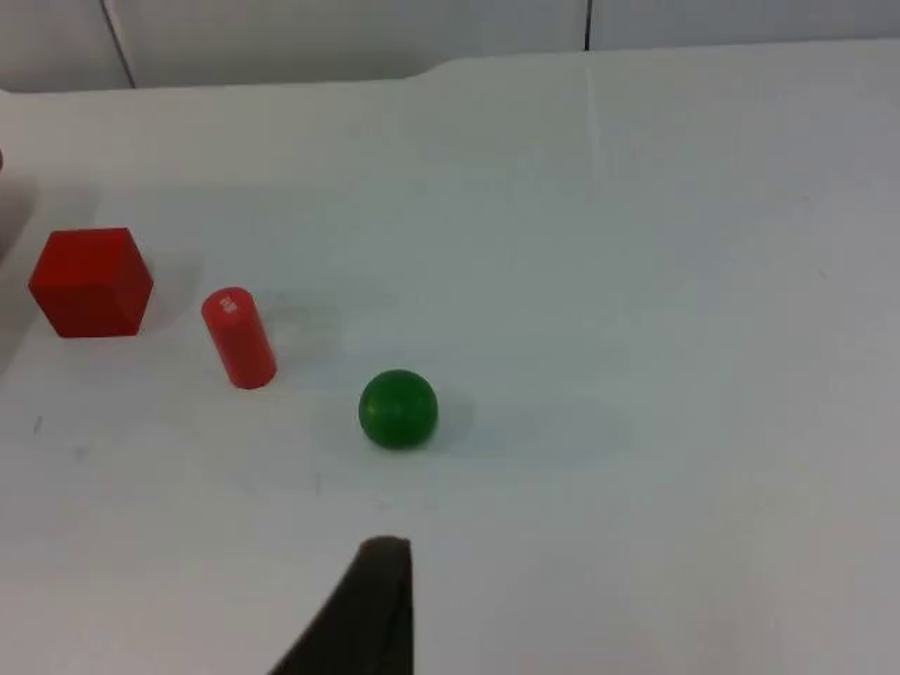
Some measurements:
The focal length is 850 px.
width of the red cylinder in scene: 0.028 meters
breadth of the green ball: 0.043 meters
